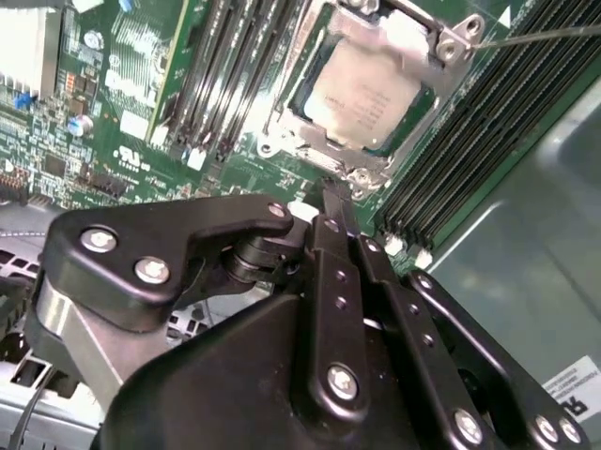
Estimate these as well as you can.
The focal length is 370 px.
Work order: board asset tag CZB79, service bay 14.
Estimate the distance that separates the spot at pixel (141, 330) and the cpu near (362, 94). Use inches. 5.5
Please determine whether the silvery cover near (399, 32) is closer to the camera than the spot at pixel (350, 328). nope
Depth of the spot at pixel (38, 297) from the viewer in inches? 3.0
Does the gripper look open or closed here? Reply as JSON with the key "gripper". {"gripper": "closed"}
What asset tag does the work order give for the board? The work order gives the asset tag as CZB79.
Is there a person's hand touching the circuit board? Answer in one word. No
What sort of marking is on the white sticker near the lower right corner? It has black printing on it, including a bold black symbol and small lines of text.
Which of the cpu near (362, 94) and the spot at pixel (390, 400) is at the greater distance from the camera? cpu near (362, 94)
